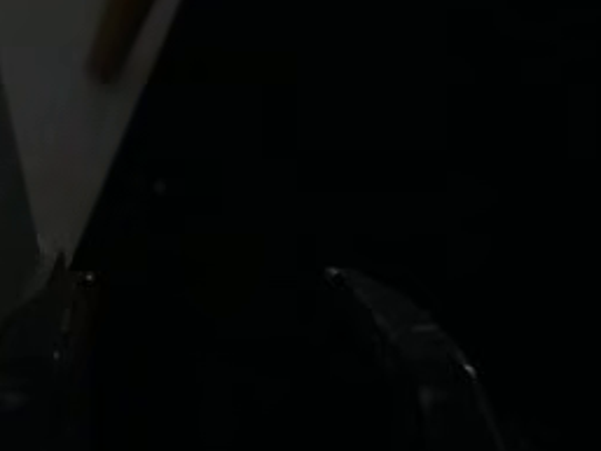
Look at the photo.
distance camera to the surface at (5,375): 8cm
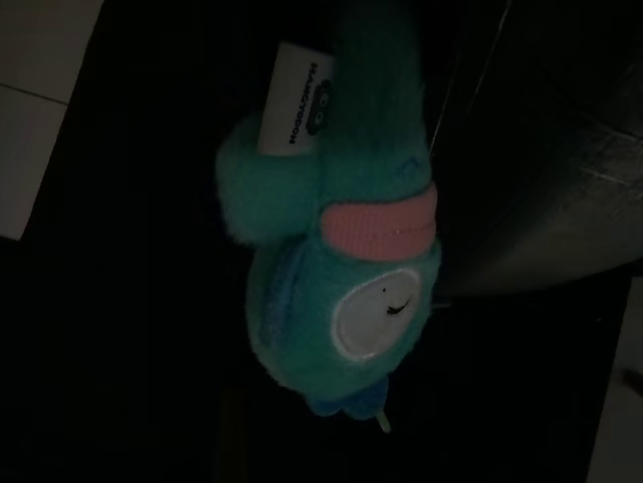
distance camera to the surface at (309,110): 7cm
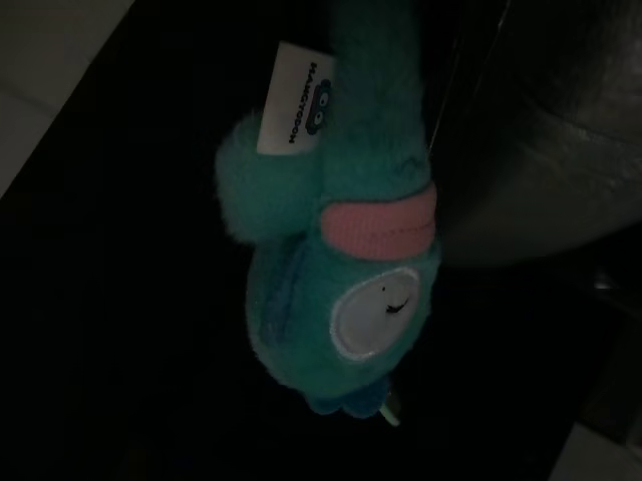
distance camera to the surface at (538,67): 10cm
